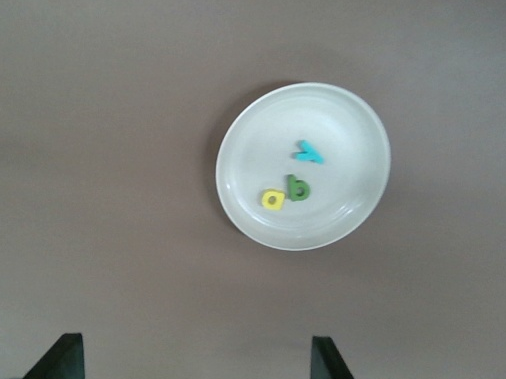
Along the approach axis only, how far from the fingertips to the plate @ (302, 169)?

About 30.4 cm.

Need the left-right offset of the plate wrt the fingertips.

Right 10.4 cm.

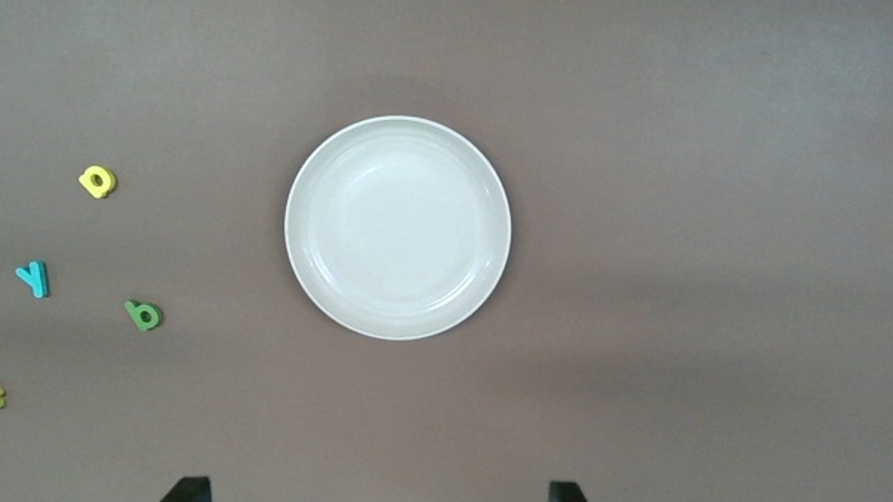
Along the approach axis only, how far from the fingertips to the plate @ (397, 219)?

About 36.9 cm.

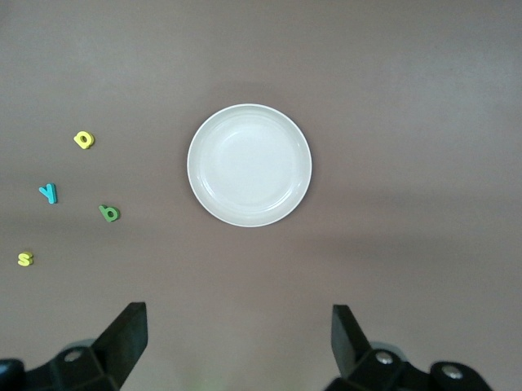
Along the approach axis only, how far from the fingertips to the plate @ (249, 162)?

About 36.9 cm.

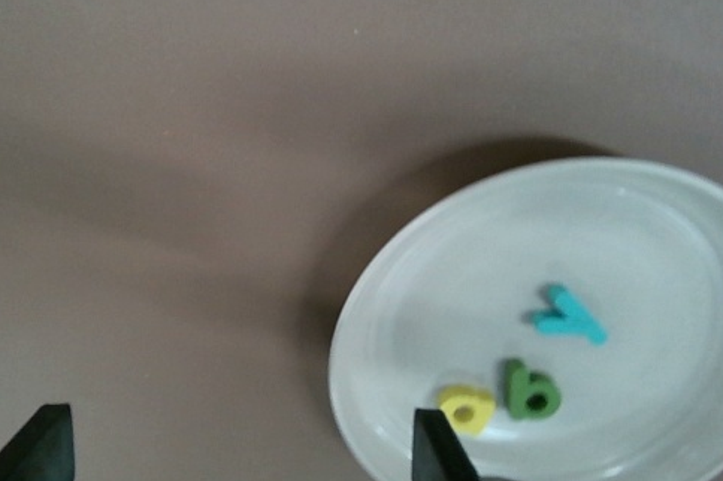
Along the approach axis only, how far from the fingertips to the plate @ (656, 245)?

About 8.5 cm.

